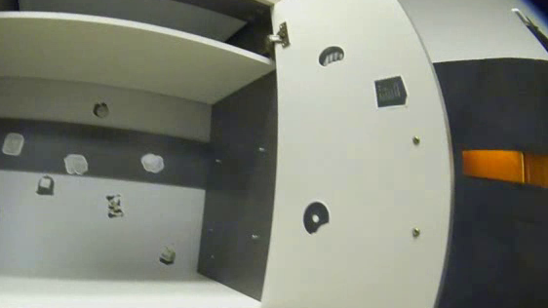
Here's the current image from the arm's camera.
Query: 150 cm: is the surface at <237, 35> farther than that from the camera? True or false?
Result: false
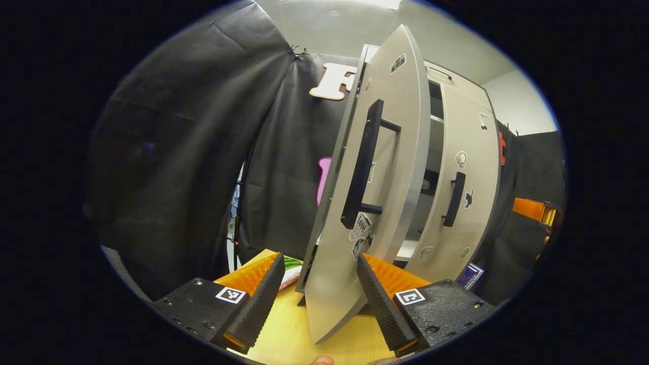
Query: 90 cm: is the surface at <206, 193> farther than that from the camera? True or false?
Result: false
